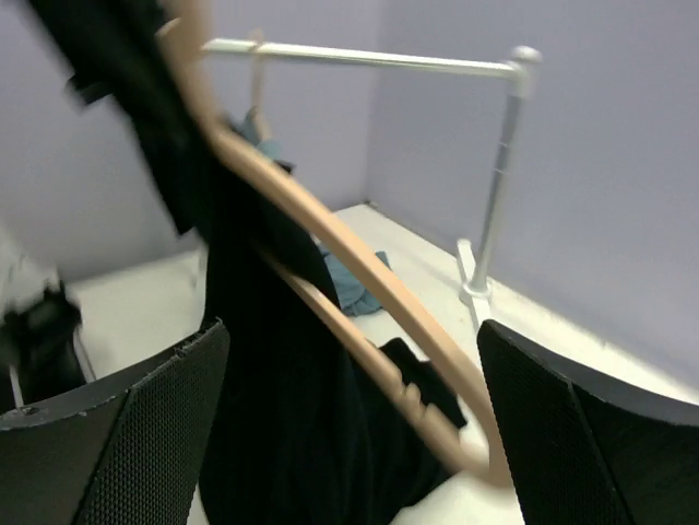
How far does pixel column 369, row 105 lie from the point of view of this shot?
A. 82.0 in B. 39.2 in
B
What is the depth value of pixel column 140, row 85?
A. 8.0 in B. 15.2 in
A
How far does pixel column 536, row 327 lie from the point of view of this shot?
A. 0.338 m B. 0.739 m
B
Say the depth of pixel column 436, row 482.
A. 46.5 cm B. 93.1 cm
A
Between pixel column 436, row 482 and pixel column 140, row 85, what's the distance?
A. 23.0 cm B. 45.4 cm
B
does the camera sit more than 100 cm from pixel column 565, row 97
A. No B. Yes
A
